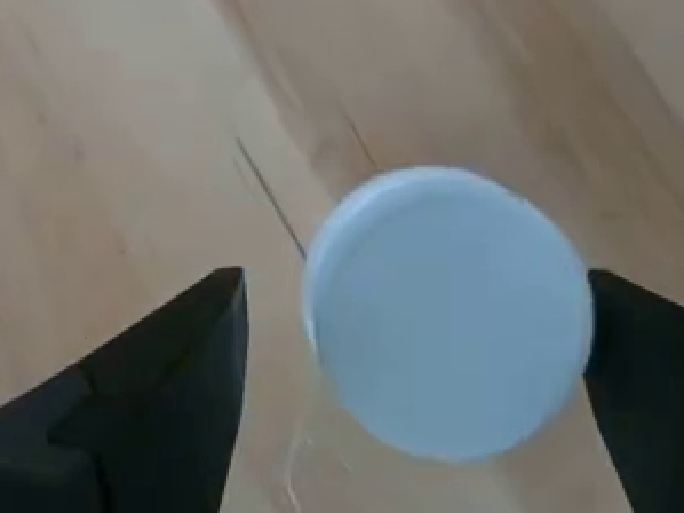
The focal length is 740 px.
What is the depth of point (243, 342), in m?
0.103
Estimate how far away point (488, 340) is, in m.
0.097
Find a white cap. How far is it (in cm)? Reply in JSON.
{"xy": [449, 305], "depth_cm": 9.7}
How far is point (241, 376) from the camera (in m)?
0.101
